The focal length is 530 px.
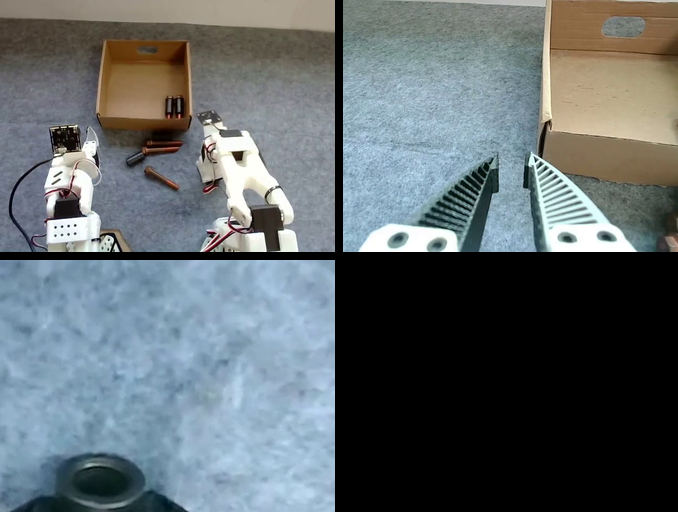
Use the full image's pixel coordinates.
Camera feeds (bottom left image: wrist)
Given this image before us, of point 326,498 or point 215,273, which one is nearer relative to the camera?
point 215,273

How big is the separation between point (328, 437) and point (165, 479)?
35mm

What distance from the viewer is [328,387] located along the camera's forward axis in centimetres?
10.8

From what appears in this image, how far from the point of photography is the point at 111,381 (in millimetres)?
108

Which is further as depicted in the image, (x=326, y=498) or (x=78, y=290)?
(x=326, y=498)

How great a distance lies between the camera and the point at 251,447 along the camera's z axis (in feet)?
0.375

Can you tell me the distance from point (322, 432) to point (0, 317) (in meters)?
0.069

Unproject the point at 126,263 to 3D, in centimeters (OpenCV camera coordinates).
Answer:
(-0.7, -2.2, 9.7)

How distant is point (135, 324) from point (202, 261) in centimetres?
1.7

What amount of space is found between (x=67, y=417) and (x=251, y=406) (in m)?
0.038

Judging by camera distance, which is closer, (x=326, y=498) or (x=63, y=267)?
(x=63, y=267)

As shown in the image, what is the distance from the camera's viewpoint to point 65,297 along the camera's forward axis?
100 mm

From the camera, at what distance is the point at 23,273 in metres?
0.098

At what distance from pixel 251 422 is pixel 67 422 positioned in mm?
39

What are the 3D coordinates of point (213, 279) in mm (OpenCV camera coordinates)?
(8, -19, 99)

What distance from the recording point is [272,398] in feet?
0.359

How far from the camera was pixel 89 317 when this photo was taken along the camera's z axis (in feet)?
0.335

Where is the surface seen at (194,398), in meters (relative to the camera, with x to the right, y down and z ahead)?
(0.005, 0.003, 0.110)

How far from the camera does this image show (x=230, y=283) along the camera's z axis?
99mm

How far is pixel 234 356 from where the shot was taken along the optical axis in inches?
4.15

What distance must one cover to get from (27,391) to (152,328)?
29 mm
